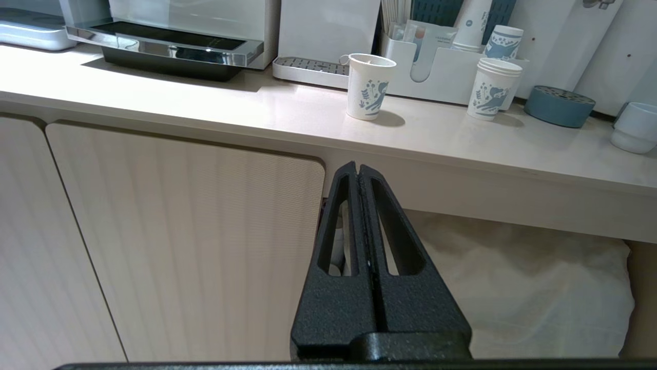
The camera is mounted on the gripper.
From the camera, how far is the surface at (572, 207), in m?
0.527 metres
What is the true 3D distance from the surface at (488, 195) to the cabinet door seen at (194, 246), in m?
0.494 metres
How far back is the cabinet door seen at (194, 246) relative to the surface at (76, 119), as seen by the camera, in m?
0.110 metres
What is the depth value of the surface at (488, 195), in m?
0.519 metres
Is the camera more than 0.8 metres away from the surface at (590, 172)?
no
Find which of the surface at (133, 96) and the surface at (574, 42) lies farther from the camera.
the surface at (574, 42)
